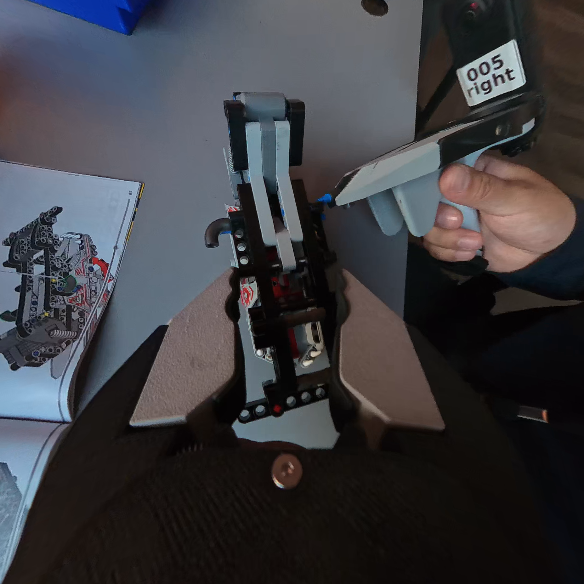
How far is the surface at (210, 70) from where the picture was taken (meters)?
0.26
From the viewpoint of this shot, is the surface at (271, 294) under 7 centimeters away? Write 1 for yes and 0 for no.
0
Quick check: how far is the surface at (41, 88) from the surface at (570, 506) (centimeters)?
51
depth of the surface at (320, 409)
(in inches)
8
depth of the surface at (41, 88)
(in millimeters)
232
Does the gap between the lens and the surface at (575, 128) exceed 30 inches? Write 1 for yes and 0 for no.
1
